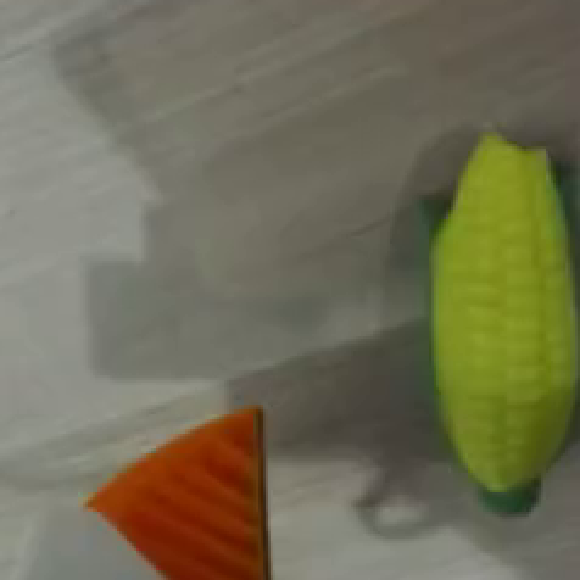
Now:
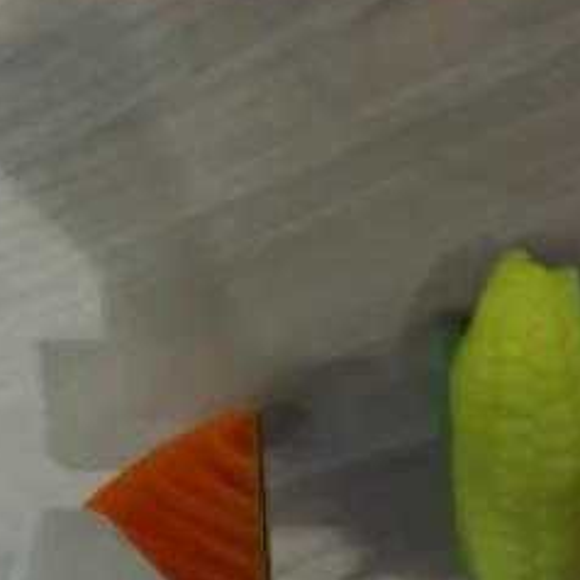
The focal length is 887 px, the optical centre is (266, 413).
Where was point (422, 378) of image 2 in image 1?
[413, 262]
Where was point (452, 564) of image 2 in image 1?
[438, 448]
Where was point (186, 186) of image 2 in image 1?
[207, 69]
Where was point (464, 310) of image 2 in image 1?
[447, 195]
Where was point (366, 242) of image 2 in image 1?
[364, 127]
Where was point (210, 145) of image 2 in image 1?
[229, 31]
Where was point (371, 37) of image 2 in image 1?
out of view
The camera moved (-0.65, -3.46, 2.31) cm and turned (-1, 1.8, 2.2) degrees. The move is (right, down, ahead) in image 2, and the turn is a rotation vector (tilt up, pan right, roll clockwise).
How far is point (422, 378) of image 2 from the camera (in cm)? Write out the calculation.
In image 1: (413, 262)
Lens distortion: small
Without the rotation = (413, 262) rotated by (1, -1.8, -2.2) degrees = (379, 242)
Disparity in y = 242 − 378 = -136 px
Pixels from centre = 242 − 413 = -171 px
Depth = (focal length × move down − pixels from centre × move ahead) / disparity = (887 × (-3.46) − (-171) × 2.31) / (-136) = (-3069.02 − (-395.01)) / (-136) = -2674.01 / (-136) = 19.7 cm
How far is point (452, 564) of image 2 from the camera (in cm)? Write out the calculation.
In image 1: (438, 448)
Lens distortion: small
Without the rotation = (438, 448) rotated by (1, -1.8, -2.2) degrees = (410, 426)
Disparity in y = 426 − 564 = -138 px
Pixels from centre = 426 − 413 = 13 px
Depth = (focal length × move down − pixels from centre × move ahead) / disparity = (887 × (-3.46) − 13 × 2.31) / (-138) = (-3069.02 − 30.03) / (-138) = -3099.05 / (-138) = 22.5 cm
